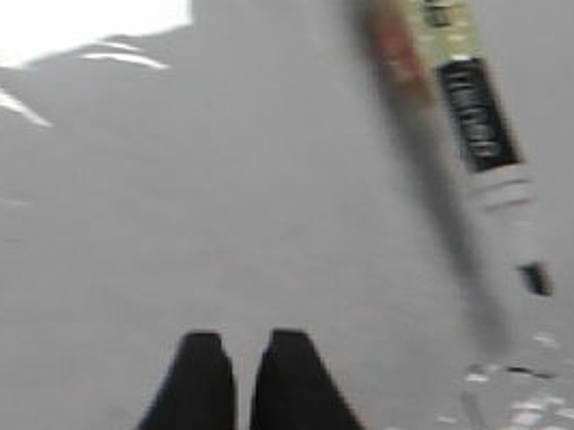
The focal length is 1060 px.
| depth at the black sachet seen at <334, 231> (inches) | not in view |
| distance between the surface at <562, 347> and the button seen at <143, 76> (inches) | no button in this image |
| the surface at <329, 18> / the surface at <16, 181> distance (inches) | 3.9 |
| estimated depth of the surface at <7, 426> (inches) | 8.7 |
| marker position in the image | <439, 46> |
